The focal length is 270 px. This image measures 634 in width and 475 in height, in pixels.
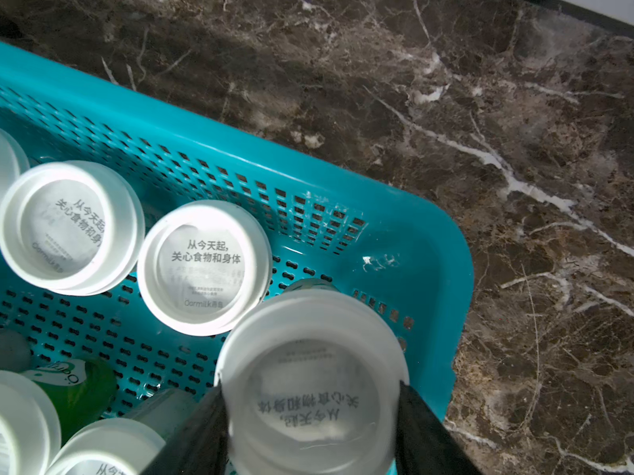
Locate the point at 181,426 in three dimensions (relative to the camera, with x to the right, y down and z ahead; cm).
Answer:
(-3.7, 4.8, 7.1)

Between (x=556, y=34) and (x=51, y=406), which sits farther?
(x=556, y=34)

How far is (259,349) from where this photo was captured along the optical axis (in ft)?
0.282

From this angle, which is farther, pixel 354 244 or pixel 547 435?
pixel 547 435

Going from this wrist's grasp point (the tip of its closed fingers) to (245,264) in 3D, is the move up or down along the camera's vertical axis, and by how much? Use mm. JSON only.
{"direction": "up", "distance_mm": 39}

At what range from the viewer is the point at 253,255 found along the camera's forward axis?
0.140m

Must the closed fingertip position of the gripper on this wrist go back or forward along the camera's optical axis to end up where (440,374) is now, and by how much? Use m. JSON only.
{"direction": "forward", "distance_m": 0.030}

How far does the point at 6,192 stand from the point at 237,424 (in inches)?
6.88

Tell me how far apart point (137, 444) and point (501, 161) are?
31.6cm

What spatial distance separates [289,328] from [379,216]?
2.65 inches

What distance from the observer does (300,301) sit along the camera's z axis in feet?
0.299

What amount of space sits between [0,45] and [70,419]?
198mm

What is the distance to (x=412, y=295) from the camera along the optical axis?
14.7cm

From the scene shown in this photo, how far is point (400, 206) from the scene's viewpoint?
0.407 feet

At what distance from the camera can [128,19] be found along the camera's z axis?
0.762ft

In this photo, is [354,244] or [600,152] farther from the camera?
[600,152]

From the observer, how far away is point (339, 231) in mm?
163

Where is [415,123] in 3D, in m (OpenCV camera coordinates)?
(0.084, -0.090, 0.233)

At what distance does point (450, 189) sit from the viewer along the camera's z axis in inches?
9.09

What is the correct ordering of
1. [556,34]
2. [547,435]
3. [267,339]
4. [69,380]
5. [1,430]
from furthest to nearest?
[556,34]
[547,435]
[69,380]
[1,430]
[267,339]

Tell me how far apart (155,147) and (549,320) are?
1.022 feet

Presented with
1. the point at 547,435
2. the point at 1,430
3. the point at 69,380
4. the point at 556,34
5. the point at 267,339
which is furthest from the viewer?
the point at 556,34

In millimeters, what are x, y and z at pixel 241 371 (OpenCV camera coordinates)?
(-25, 41, 86)

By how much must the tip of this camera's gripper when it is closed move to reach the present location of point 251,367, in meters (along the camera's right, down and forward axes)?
(-0.019, -0.012, -0.007)

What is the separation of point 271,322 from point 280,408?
2.7cm

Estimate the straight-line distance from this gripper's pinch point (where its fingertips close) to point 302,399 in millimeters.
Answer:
7

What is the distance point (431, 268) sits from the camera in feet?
0.430
